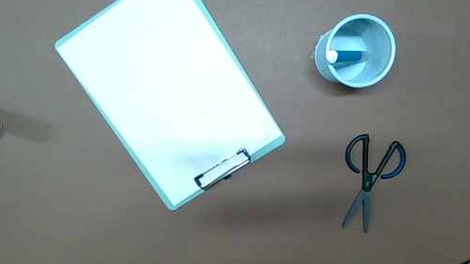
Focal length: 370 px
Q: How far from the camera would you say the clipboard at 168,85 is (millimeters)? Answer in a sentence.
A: Along the camera's viewing axis, the clipboard at 168,85 is 557 mm out.
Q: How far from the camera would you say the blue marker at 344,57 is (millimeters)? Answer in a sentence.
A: Along the camera's viewing axis, the blue marker at 344,57 is 496 mm out.
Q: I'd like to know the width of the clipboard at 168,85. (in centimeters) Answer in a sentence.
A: The clipboard at 168,85 has a width of 22.1 cm.
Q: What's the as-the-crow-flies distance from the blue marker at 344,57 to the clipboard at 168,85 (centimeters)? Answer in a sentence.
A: The Euclidean distance from the blue marker at 344,57 to the clipboard at 168,85 measures 26.4 cm.
